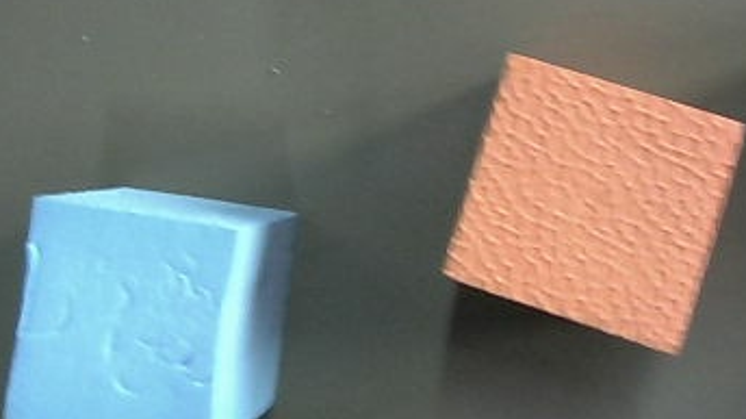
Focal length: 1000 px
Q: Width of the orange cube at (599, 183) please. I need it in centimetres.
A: 6.1 cm
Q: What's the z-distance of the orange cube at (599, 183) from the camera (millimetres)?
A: 250 mm
